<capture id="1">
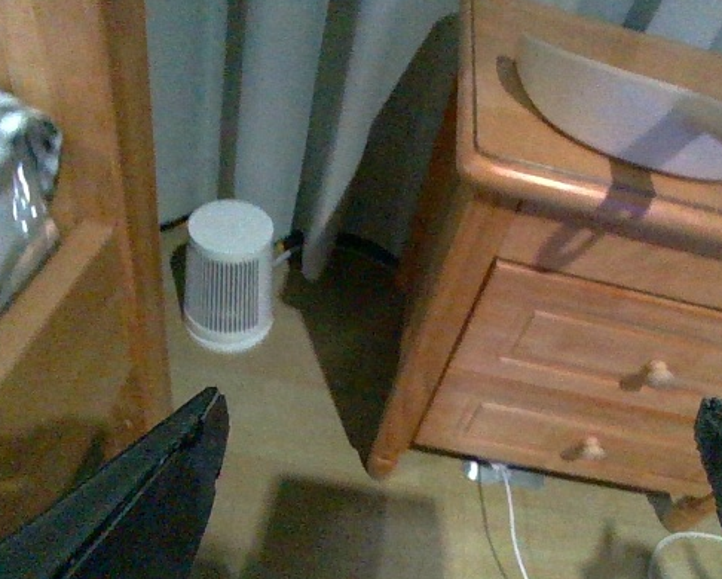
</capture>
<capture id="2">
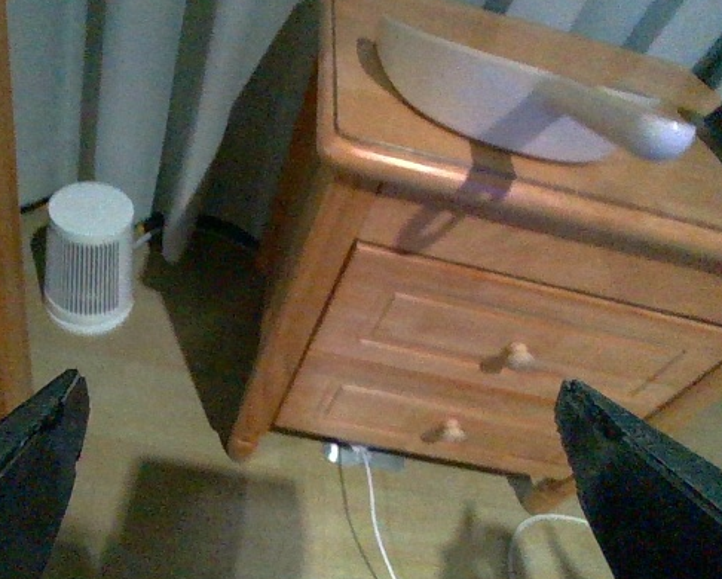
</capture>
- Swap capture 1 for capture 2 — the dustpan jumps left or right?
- left
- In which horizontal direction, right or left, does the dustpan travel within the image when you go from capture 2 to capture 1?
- right
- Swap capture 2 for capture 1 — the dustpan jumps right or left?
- right
